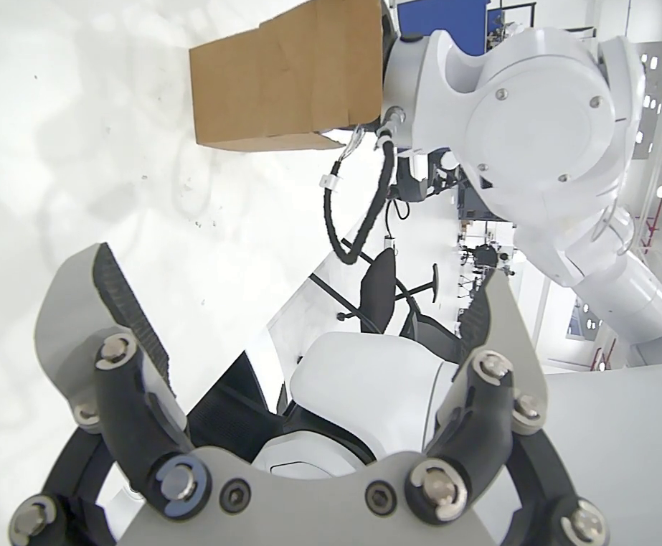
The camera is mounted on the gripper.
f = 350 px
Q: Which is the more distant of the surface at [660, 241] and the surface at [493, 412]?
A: the surface at [660, 241]
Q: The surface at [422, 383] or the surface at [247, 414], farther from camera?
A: the surface at [247, 414]
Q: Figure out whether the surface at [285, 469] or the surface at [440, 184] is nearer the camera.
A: the surface at [285, 469]
